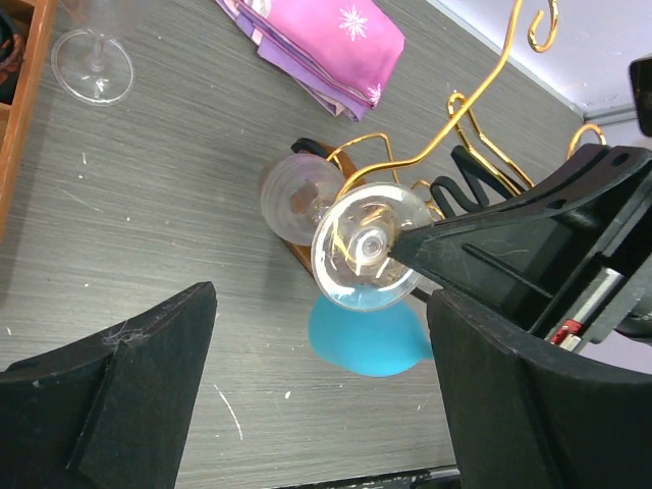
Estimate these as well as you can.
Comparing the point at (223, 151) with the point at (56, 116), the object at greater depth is the point at (223, 151).
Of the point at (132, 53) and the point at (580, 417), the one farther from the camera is the point at (132, 53).
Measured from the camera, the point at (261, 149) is 46 cm away.
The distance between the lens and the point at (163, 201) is 41 cm.
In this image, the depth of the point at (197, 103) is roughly 42 cm.
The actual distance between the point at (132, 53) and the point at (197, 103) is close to 7 cm.
